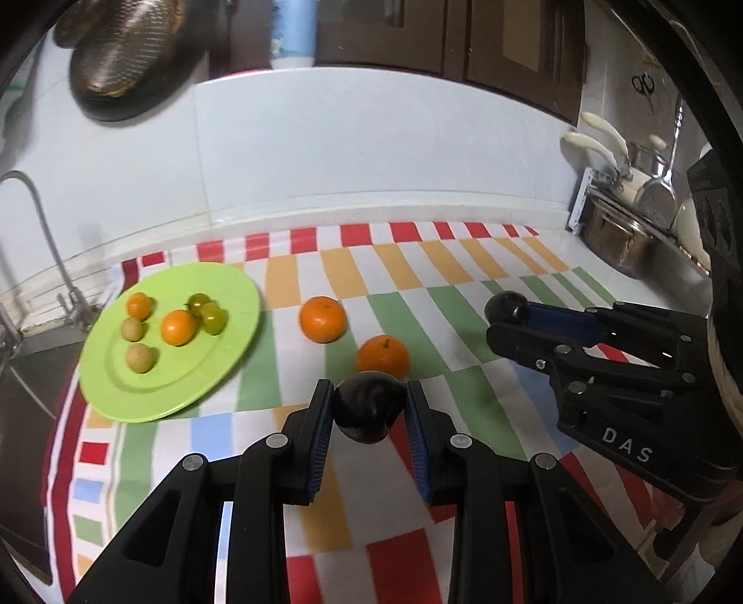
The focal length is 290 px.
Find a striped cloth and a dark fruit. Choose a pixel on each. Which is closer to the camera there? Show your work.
Striped cloth: pixel (419, 284), depth ≈ 32.3 cm
Dark fruit: pixel (367, 401), depth ≈ 10.1 cm
Comparison: 10.1 < 32.3
Closer: dark fruit
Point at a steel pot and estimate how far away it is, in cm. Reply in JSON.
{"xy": [607, 238], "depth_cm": 41.1}
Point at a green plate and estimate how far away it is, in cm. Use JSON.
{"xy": [184, 372], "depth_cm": 20.7}
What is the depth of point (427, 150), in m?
0.37
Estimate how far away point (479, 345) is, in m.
0.25
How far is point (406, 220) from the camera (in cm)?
41.6
